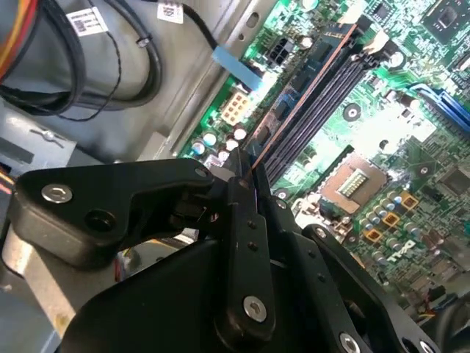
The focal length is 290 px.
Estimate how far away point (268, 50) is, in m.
0.171
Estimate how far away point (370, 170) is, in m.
0.208
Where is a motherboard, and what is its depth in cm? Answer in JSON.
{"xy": [355, 121], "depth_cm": 19.3}
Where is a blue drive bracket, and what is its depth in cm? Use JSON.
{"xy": [221, 55], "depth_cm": 15.9}
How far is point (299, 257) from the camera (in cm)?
8.6
